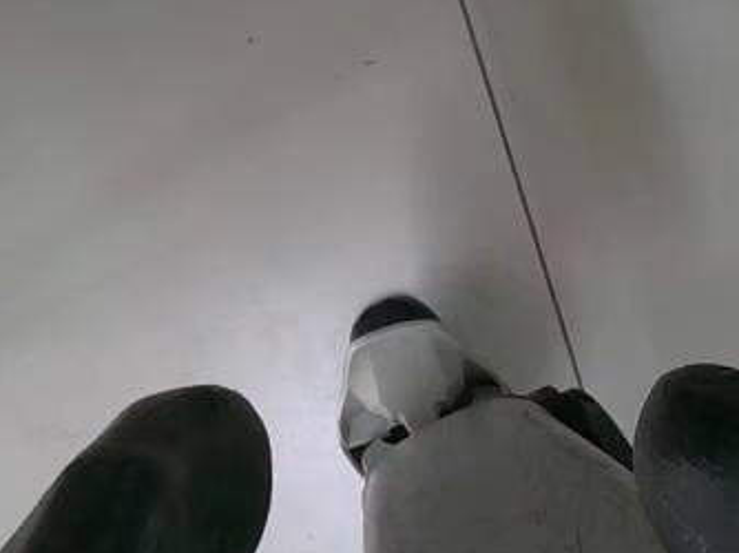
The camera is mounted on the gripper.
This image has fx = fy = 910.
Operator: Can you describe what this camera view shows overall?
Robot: The view looks onto a pale, smooth surface with a thin dark line running across its right side. A grey and white object with a dark rounded tip reaches in from the bottom edge. Dark rounded shapes, probably the gripper's fingers, sit at the lower left and lower right.
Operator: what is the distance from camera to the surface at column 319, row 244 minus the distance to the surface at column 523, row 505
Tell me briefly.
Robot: 44.7 cm more distance.
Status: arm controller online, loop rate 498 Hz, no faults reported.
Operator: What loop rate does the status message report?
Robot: 498 Hz
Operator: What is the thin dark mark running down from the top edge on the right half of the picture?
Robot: A straight seam or line in the pale surface
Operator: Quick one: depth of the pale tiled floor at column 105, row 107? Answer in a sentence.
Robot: The pale tiled floor at column 105, row 107 sits about 61.9 cm away.
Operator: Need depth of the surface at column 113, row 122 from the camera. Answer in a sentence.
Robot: I'd estimate 62.0 cm.
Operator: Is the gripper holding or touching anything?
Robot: It's unclear; a grey and white object is between the fingers, with no clear contact.
